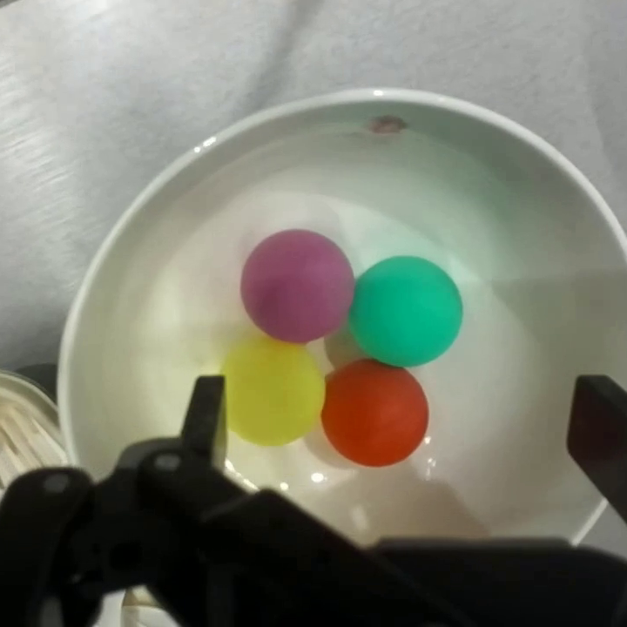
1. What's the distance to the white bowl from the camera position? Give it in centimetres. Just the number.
21.3
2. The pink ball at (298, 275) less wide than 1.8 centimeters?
No
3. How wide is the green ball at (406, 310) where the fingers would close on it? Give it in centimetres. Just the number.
3.7
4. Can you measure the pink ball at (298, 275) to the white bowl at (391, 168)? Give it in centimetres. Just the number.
4.8
